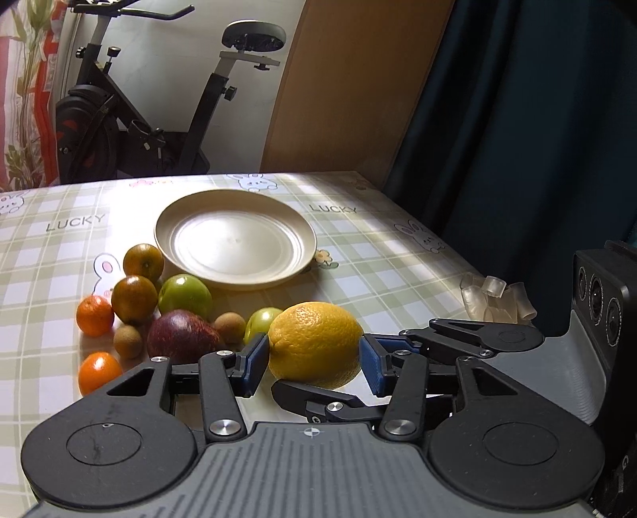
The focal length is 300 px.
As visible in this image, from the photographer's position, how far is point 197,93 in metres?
1.05

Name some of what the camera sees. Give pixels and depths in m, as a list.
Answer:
- exercise bike (131, 132): 0.696 m
- dark curtain (538, 120): 0.338 m
- yellow lemon (315, 347): 0.136 m
- purple fruit (181, 335): 0.183 m
- checked tablecloth (398, 271): 0.384 m
- empty cream plate (239, 281): 0.267 m

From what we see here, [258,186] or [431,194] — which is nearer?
[258,186]

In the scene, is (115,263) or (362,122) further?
(362,122)

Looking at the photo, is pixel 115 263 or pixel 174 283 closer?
pixel 174 283

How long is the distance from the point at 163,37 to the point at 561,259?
1.51m

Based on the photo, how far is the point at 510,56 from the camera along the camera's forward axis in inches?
13.60

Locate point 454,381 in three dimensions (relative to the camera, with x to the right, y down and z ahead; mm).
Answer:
(48, 38, 88)

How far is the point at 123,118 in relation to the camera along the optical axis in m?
0.82

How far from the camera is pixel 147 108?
104.6 centimetres

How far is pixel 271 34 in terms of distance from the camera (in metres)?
0.65

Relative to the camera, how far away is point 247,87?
106.3 centimetres

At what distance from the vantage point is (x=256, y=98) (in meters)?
1.10

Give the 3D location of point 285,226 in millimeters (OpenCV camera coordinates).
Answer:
(-33, -53, 366)

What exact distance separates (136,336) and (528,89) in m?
0.64

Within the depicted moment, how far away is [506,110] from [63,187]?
2.460 ft

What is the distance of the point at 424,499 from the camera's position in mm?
38

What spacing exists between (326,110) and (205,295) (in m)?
0.51
